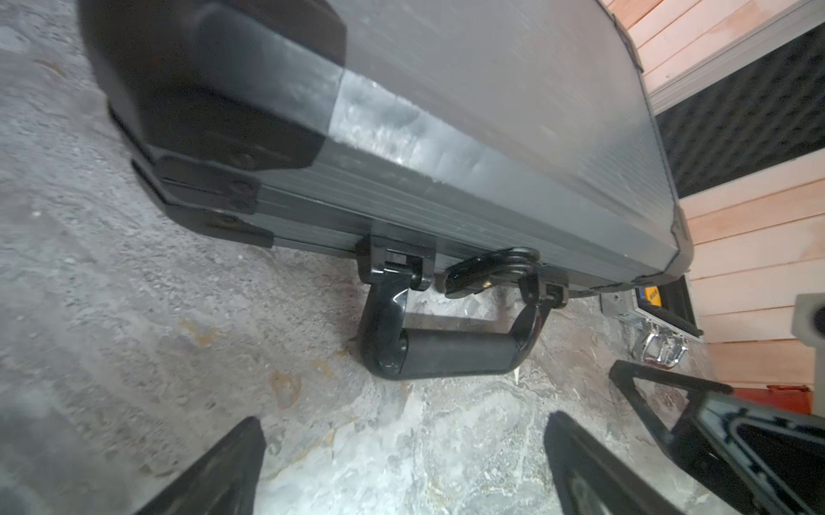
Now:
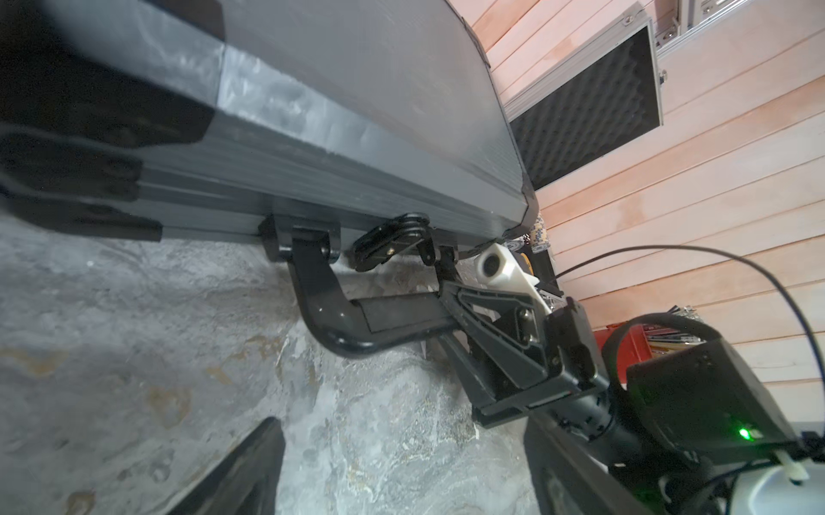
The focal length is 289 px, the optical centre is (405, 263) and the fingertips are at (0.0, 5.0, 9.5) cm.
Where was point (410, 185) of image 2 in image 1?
[524, 218]
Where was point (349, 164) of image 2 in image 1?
[456, 194]
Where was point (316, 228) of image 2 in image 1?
[411, 253]
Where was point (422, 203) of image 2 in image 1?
[535, 238]
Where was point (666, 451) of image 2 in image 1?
out of view
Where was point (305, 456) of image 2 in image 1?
[390, 461]
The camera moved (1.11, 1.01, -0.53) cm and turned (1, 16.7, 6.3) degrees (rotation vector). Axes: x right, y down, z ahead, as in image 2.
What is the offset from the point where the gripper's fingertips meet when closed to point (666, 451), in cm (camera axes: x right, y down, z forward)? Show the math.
In image 1: out of view, so can't triangulate
Depth ~ 18.1 cm
Right of the camera ~ 16.4 cm
Down from the camera ~ 11.1 cm
From the fingertips = (right, down, depth) - fingertips = (16.4, 11.1, 18.1) - (0.0, 5.0, 9.5) = (16.4, 6.1, 8.6) cm
Between the fingers? no
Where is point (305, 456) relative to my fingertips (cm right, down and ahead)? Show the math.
In image 1: (390, 461)
Lens distortion: small
Corrected for the turn = (390, 461) rotated by (-1, -16.7, -6.3) degrees = (325, 484)
Shift in y = 484 - 456 = 28 px
Pixels from centre = 484 - 263 = 221 px
Depth = (focal length * move down - pixels from centre * move ahead) / shift = (289 * 1.01 - 221 * (-0.53)) / 28 = (291.89 - (-117.13)) / 28 = 409.02 / 28 = 14.6 cm
Right of the camera ~ -5.0 cm
Down from the camera ~ 9.1 cm
From the fingertips = (right, down, depth) - fingertips = (-5.0, 9.1, 14.6) - (0.0, 5.0, 9.5) = (-5.0, 4.1, 5.1) cm
Between the fingers? no
